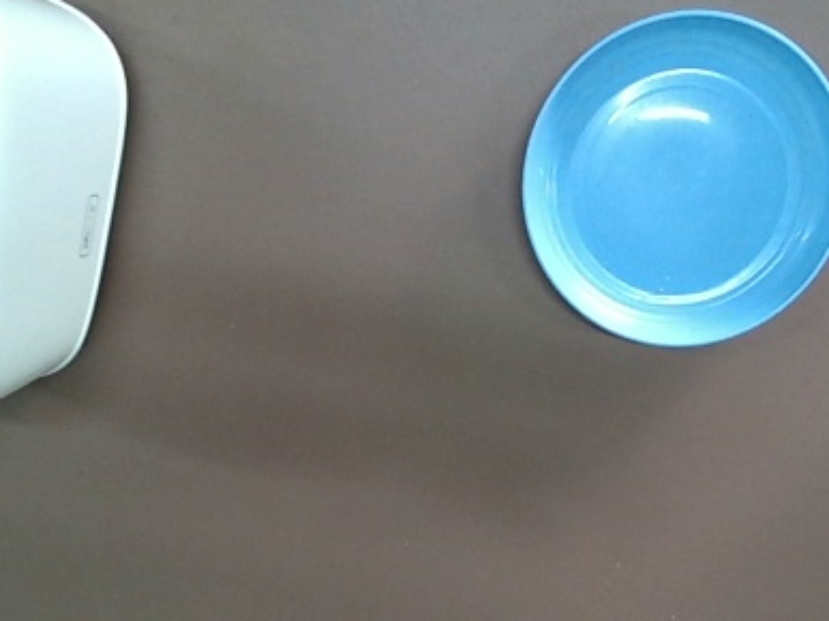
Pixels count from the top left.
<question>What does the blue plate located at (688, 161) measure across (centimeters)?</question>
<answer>~19.8 centimeters</answer>
